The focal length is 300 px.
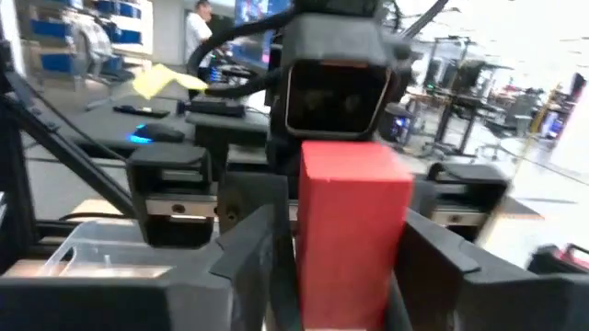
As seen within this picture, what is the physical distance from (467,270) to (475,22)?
18.112ft

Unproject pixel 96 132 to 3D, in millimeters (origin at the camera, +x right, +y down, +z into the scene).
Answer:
(-520, -90, 754)

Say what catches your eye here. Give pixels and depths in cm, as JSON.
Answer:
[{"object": "block", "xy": [354, 229], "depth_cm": 8.5}]

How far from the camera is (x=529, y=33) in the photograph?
14.365 feet

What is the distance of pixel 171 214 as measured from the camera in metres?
0.147

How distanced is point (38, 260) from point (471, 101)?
524.2cm

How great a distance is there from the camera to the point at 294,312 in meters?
0.096

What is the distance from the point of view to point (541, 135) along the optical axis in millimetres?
5029

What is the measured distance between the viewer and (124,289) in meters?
0.037

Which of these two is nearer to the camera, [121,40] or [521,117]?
[121,40]

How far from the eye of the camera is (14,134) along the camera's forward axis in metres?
0.367

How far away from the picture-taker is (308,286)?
0.092 metres

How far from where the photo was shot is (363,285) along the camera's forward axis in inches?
3.69

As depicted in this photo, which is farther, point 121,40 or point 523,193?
point 121,40

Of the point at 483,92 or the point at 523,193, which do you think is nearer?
the point at 523,193

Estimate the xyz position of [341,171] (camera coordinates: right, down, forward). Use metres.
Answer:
(0.011, 0.001, 0.082)

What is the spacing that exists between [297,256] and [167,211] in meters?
0.078

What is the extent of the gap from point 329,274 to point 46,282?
0.228 ft
